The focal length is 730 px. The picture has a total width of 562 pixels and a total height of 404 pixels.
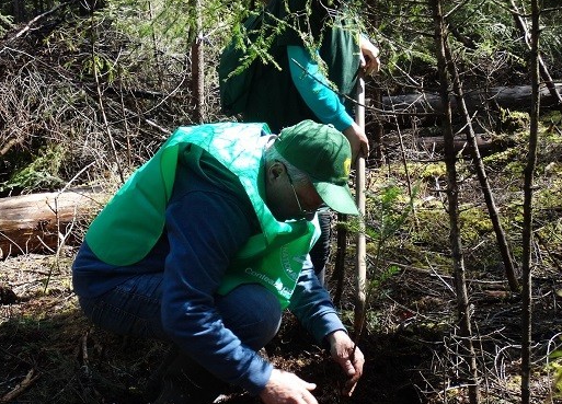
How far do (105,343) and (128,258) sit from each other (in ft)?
3.89

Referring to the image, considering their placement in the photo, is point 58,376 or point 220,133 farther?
point 58,376

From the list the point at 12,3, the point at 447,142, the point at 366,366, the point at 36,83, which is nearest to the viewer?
the point at 447,142

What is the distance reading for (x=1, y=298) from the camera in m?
4.26

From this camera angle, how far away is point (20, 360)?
356 centimetres

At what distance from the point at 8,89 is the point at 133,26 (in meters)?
1.71

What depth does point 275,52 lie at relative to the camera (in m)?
3.31

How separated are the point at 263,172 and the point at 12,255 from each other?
134 inches

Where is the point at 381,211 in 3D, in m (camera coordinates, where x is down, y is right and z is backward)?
(0.04, 0.36, -2.64)

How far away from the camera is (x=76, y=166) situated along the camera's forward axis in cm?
651

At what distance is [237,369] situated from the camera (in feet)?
7.41

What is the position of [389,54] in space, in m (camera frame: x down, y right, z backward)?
(-0.84, 0.62, -4.16)

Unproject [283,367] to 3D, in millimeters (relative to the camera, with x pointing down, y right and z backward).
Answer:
(766, 10, -3361)

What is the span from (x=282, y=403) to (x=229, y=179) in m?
0.72

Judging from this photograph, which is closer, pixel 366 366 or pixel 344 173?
pixel 344 173

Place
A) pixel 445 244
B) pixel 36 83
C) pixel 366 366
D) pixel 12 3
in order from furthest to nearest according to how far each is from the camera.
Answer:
pixel 12 3
pixel 36 83
pixel 445 244
pixel 366 366

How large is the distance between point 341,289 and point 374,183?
185 cm

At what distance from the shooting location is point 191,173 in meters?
2.37

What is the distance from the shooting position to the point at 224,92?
11.4ft

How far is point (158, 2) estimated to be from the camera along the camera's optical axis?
651cm

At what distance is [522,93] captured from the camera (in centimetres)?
801

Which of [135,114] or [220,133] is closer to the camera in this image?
[220,133]

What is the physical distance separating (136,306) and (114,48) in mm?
5218
